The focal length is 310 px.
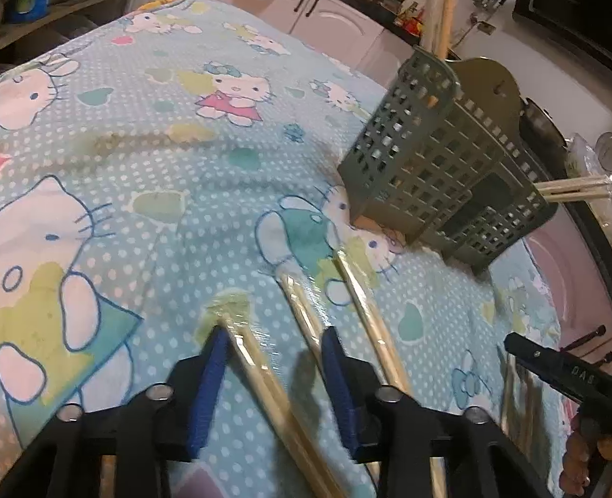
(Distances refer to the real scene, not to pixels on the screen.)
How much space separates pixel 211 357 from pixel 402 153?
0.155 metres

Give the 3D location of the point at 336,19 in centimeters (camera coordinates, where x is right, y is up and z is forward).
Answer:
(18.7, 113.2, 119.4)

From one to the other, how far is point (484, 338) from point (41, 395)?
287 mm

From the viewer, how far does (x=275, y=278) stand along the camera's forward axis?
0.469 feet

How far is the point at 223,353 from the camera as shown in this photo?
105 mm

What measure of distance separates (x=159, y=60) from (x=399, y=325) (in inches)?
11.11

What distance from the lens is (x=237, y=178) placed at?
6.61 inches

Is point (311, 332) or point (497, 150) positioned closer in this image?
point (311, 332)

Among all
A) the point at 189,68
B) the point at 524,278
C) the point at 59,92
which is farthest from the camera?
the point at 524,278

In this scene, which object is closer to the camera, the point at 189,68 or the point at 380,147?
the point at 380,147

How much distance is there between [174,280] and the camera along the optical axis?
114 mm

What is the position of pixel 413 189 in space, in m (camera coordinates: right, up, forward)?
(0.073, 0.040, 0.195)

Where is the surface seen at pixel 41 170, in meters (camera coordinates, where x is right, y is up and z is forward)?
(-0.125, 0.040, 0.102)

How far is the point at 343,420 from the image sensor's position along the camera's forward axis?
0.075m

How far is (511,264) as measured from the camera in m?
0.378

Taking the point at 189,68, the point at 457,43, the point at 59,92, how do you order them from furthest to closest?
1. the point at 457,43
2. the point at 189,68
3. the point at 59,92

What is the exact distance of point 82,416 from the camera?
55mm

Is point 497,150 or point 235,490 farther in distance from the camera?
point 497,150

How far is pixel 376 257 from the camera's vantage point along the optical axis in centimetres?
19.4

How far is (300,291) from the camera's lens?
145 mm

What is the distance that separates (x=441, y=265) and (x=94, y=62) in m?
0.333

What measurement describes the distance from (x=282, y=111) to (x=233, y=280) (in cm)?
18.0

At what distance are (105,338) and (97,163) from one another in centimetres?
9.0
